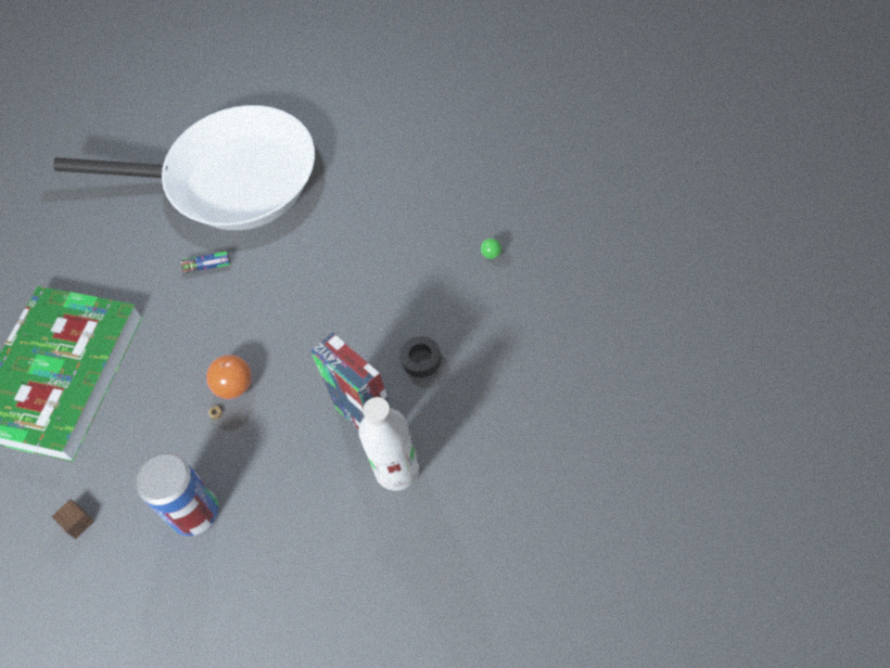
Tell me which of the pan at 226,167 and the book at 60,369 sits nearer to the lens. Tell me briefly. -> The book is in front.
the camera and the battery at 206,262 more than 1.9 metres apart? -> nope
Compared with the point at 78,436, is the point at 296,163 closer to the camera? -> nope
